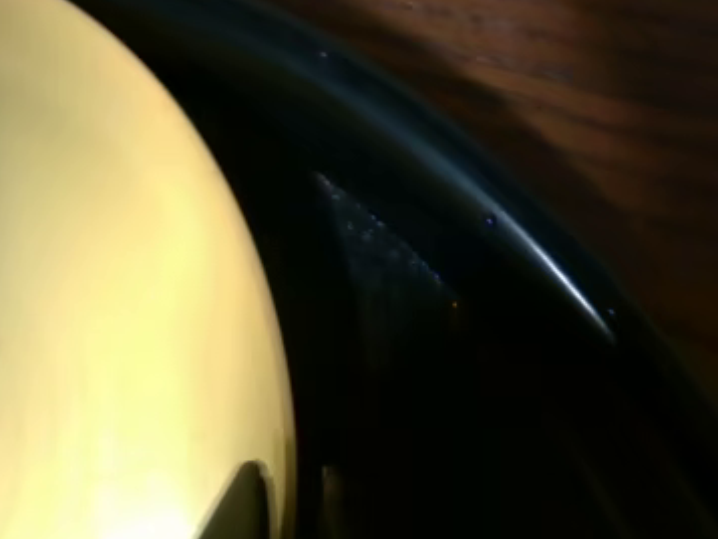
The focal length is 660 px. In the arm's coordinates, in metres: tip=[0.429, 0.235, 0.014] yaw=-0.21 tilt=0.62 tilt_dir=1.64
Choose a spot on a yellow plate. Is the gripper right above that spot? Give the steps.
Yellow plate: at (5, 375)
Where the gripper would land: (299, 489)
Offset right in the image ≈ -0.058 m
Offset up in the image ≈ 0.020 m
Image right, in the arm's axes = (cos(yaw), sin(yaw)) = (cos(-0.21), sin(-0.21)) = (0.978, -0.208)
Image up, in the arm's axes = (-sin(yaw), cos(yaw)) = (0.208, 0.978)
Move = offset right * image right + offset up * image up = -0.058 * (0.978, -0.208) + 0.020 * (0.208, 0.978) = (-0.053, 0.032) m
Goal = tip + move = (0.429, 0.235) + (-0.053, 0.032) = (0.376, 0.267) m
Length of the move = sqrt((-0.053)^2 + 0.032^2) = 0.062 m
Lined up (within 0.02 m)? 0.062 >= 0.02, so no
